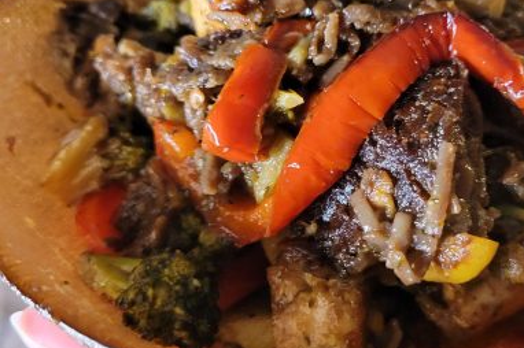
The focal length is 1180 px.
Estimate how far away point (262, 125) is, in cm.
27.3
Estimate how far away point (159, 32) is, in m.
0.324
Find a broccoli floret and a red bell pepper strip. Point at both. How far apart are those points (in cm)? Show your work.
Broccoli floret: at (162, 295), depth ≈ 26.3 cm
Red bell pepper strip: at (357, 117), depth ≈ 26.5 cm
Gap across the image ≈ 5.9 cm
Depth gap = 26.5 - 26.3 = 0.2 cm
Straight-line distance = sqrt(gap across the image^2 + depth gap^2) = sqrt(5.9^2 + 0.2^2) = 5.9 cm
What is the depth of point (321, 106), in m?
0.266
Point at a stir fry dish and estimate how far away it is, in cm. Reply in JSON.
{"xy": [342, 140], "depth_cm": 26.5}
